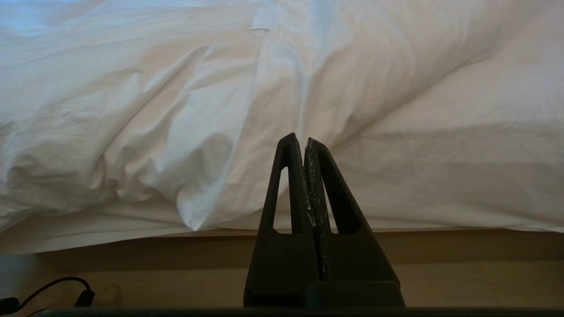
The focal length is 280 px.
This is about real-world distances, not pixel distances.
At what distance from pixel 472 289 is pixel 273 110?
72.6 cm

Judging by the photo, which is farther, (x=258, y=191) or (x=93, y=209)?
(x=93, y=209)

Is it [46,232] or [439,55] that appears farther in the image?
[46,232]

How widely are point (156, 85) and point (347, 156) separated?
28.5 cm

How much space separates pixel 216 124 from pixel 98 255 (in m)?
0.694

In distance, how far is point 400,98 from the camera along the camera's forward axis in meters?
0.387

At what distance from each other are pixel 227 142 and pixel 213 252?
1.684ft

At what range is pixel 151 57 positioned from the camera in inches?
14.96

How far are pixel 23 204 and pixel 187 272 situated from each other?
0.457 m

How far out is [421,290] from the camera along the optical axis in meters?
0.711

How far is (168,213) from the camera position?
0.499 meters

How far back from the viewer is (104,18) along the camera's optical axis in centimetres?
55.4

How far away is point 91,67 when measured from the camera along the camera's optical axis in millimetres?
368

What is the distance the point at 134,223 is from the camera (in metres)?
0.521

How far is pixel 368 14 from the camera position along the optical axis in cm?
39.8

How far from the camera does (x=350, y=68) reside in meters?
0.352

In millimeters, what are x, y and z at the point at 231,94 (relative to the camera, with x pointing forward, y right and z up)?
(352, -63, 81)

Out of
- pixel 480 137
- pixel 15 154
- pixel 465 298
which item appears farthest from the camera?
pixel 465 298

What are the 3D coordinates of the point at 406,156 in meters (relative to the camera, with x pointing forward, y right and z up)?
(0.435, 0.187, 0.005)

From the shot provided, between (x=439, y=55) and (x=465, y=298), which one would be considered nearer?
(x=439, y=55)

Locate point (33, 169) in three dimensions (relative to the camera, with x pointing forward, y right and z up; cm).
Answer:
(35.7, -31.2, -1.1)

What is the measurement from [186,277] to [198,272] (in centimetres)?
3.2

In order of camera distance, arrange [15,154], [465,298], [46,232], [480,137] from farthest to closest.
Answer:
[465,298]
[46,232]
[480,137]
[15,154]
